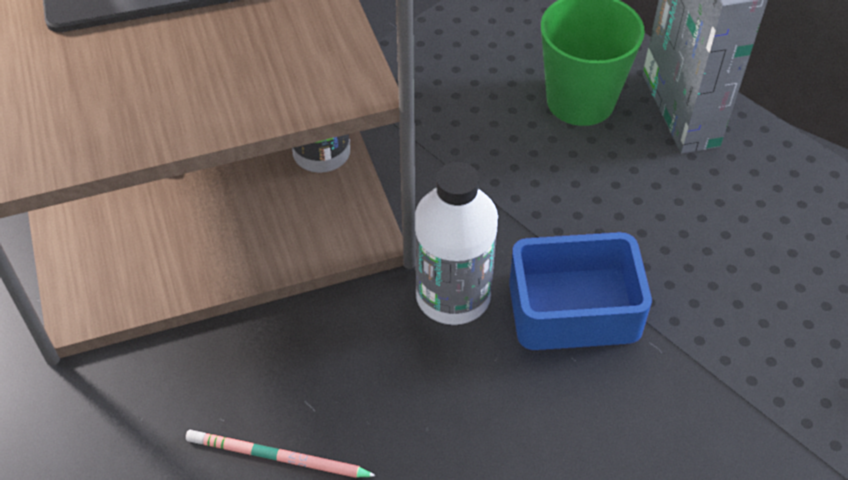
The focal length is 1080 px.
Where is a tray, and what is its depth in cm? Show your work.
Position in the image: (578, 286)
Endpoints: (511, 295), (648, 286)
Span in the image = sqrt((648 - 511)^2 + (295 - 286)^2) = 137 px
Real span ≈ 10.5 cm
Distance = focal length * real span / span in the image = 1080 * 10.5 / 137 = 82.8 cm
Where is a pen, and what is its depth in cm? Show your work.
Position in the image: (276, 454)
Endpoints: (186, 435), (374, 475)
Span in the image = sqrt((374 - 186)^2 + (475 - 435)^2) = 192 px
Real span ≈ 14.1 cm
Distance = focal length * real span / span in the image = 1080 * 14.1 / 192 = 79.3 cm
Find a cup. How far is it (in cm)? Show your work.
Position in the image: (593, 40)
Endpoints: (544, 63), (632, 63)
Span in the image = 632 - 544 = 88 px
Real span ≈ 7.5 cm
Distance = focal length * real span / span in the image = 1080 * 7.5 / 88 = 92.0 cm
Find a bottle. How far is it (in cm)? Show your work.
Position in the image: (455, 246)
Endpoints: (415, 243), (495, 243)
Span in the image = 495 - 415 = 80 px
Real span ≈ 5.9 cm
Distance = focal length * real span / span in the image = 1080 * 5.9 / 80 = 79.7 cm
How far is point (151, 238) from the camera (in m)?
0.888
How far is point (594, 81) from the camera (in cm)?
92.6
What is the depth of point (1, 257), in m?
0.723
